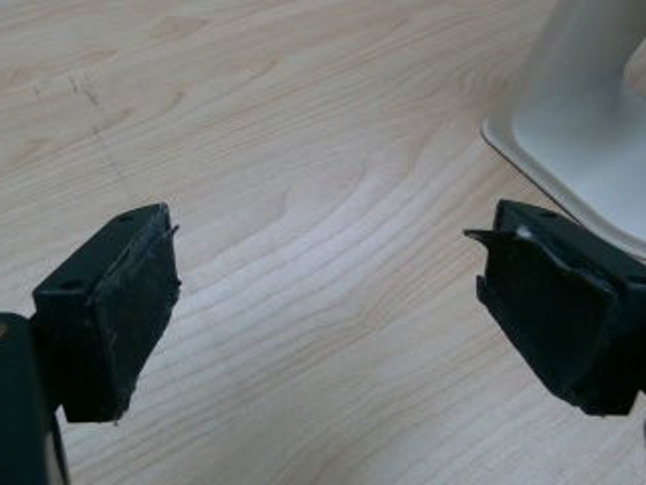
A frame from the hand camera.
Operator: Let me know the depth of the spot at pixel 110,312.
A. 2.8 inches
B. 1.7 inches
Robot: A. 2.8 inches
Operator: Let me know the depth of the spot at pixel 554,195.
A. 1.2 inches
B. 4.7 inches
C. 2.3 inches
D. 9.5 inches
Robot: D. 9.5 inches
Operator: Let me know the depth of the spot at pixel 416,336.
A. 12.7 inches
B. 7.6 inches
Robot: B. 7.6 inches
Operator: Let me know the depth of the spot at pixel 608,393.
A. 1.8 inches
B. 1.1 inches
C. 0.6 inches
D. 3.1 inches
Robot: D. 3.1 inches
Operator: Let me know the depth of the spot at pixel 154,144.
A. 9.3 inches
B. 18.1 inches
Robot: A. 9.3 inches
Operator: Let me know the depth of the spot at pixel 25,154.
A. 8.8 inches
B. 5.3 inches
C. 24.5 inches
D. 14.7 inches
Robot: A. 8.8 inches
